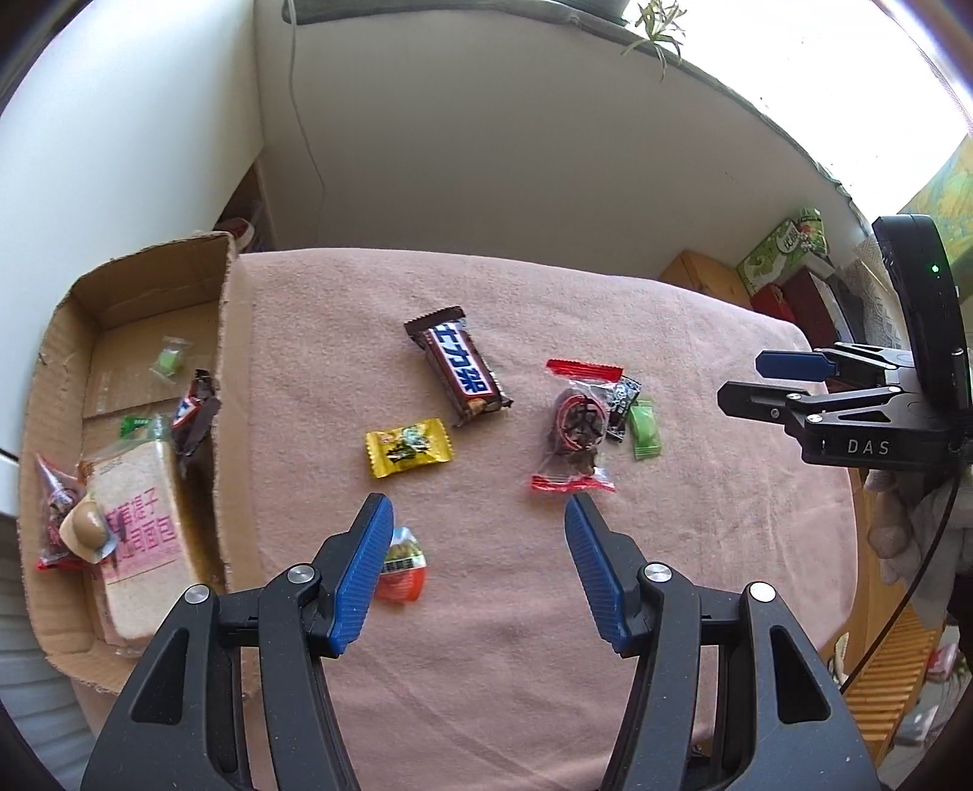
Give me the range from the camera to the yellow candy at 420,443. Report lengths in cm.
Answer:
20.9
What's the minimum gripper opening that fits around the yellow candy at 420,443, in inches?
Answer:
0.9
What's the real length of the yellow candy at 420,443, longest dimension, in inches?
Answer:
1.9
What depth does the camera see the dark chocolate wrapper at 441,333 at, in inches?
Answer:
8.8
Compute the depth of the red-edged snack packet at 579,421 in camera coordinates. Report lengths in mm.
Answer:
214
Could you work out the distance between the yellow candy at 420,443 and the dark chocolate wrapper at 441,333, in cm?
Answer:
6.7
